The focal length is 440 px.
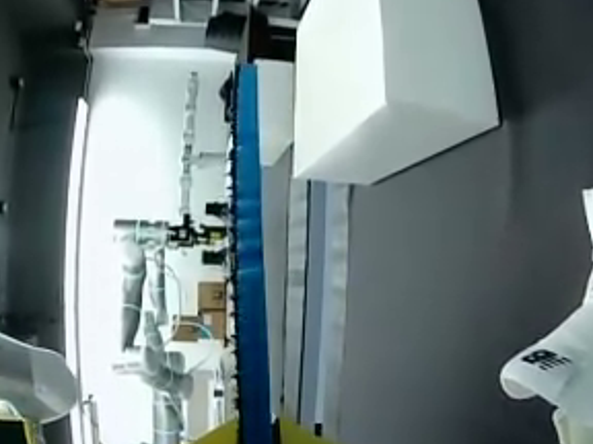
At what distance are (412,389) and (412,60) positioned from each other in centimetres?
43.8

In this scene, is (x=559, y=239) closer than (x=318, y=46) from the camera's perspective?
Yes

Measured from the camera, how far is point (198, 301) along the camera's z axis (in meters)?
4.294

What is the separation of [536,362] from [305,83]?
0.608m

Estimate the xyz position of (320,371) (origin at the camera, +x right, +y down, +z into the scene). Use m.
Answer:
(0.064, 0.380, 1.060)

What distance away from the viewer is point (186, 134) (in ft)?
12.876

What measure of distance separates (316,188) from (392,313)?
569 millimetres

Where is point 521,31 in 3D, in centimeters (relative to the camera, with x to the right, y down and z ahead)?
(23.6, -20.2, 37.7)

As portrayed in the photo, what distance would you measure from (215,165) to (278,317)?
9.572 feet

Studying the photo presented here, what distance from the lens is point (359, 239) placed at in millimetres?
822

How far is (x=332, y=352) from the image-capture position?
3.076 feet

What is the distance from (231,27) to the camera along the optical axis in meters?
4.121

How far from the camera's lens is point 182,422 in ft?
5.696

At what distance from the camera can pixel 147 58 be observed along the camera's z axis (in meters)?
4.427

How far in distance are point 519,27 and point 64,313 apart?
15.743ft

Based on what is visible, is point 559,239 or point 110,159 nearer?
point 559,239

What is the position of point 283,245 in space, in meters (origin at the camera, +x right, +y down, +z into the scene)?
(-0.047, 0.084, 1.545)

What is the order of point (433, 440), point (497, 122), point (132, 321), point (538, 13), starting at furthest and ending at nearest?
point (132, 321)
point (433, 440)
point (497, 122)
point (538, 13)

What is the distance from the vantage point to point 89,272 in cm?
426.1

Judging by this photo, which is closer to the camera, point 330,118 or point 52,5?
point 330,118

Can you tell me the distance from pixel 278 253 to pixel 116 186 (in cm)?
334.8

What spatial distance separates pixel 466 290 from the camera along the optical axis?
0.477 meters

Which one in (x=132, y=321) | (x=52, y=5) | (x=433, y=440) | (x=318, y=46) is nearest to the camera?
(x=433, y=440)
